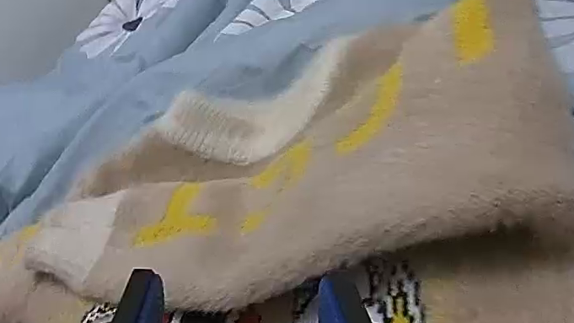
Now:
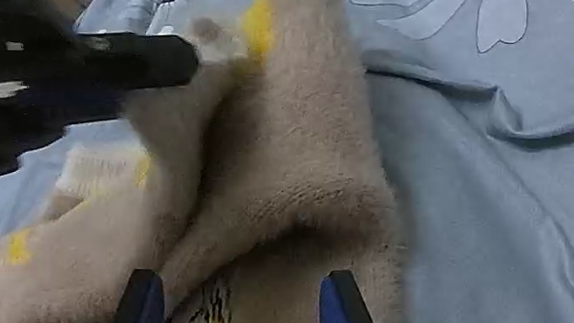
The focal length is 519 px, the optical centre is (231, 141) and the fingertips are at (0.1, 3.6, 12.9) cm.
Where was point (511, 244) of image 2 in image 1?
out of view
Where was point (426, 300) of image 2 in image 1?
out of view
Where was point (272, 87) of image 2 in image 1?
[490, 86]
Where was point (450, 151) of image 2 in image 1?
out of view
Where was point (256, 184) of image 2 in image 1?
[462, 178]
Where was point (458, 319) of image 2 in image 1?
out of view
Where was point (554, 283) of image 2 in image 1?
out of view
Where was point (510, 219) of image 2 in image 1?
out of view
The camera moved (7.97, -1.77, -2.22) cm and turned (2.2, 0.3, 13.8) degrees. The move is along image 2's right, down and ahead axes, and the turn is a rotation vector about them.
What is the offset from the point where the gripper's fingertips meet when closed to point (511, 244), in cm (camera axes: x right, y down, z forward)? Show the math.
Same point in image 1: out of view, so can't triangulate
Estimated depth ≈ 17.9 cm
Right of the camera ≈ 11.0 cm
Down from the camera ≈ 4.1 cm
From the fingertips = (right, down, depth) - fingertips = (11.0, 4.1, 17.9) - (0.1, 3.6, 12.9) = (10.9, 0.5, 5.0) cm
Between the fingers? no
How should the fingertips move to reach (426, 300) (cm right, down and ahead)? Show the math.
Same point in image 1: out of view, so can't triangulate
Estimated depth ≈ 15.8 cm
Right of the camera ≈ 6.5 cm
Down from the camera ≈ 5.3 cm
From the fingertips = (right, down, depth) - fingertips = (6.5, 5.3, 15.8) - (0.1, 3.6, 12.9) = (6.4, 1.7, 2.9) cm
Between the fingers? no
